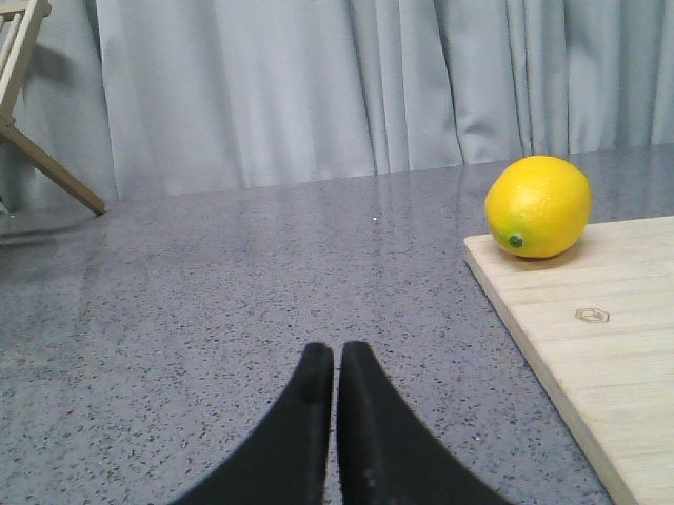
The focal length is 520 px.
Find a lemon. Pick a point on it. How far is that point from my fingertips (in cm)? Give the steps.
Where the fingertips would meet: at (335, 378), depth ≈ 11.6 cm
Lemon: at (539, 202), depth ≈ 33.7 cm
Forward = object depth − fingertip depth = 33.7 − 11.6 = 22.1 cm
Right of the fingertips ≈ 13.1 cm
Down from the fingertips ≈ -5.2 cm
Distance = √(forward² + right² + down²) = √(22.1² + 13.1² + (-5.2)²) = 26.2 cm
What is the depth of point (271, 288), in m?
0.417
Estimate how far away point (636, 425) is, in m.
0.209
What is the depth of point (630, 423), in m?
0.211
